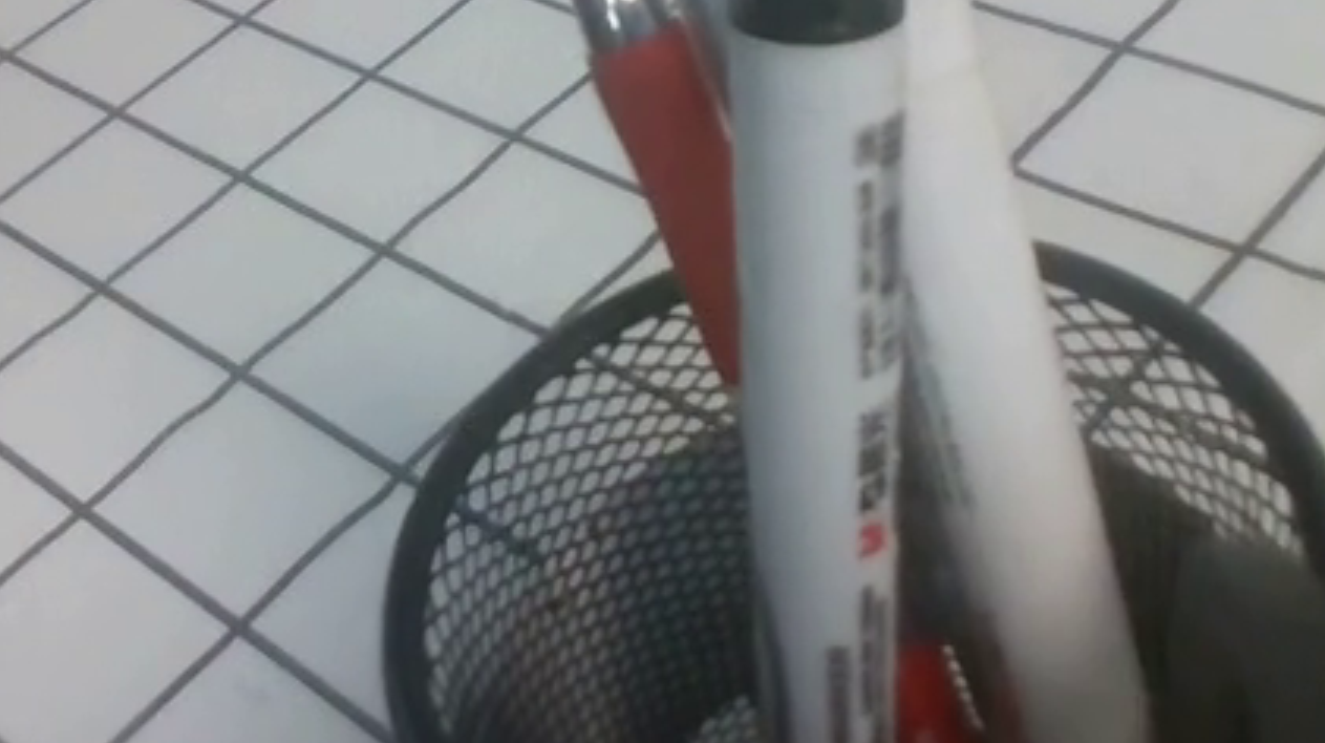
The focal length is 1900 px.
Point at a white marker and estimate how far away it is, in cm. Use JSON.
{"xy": [816, 39], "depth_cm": 15.9}
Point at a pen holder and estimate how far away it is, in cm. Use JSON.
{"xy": [571, 662], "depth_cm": 21.9}
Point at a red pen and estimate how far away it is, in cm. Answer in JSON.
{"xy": [662, 111], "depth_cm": 19.5}
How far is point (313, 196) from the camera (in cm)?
40.5
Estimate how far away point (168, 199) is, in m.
0.415
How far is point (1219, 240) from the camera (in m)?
0.334
